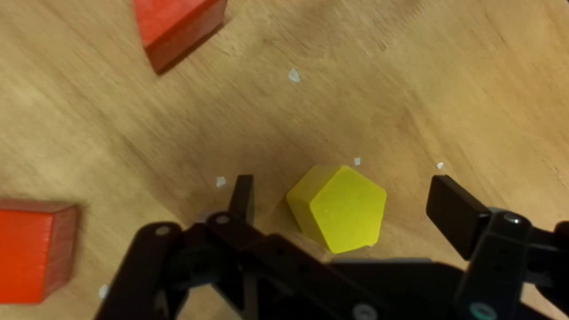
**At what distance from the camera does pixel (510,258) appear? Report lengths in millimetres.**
89 mm.

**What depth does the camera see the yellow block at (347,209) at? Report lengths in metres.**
0.165 m.

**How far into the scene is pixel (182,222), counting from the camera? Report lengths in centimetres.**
18.3 cm.

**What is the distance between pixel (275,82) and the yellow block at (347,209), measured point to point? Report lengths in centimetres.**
8.8 cm.

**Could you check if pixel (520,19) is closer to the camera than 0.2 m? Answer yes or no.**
No.

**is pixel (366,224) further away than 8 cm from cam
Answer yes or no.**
Yes.

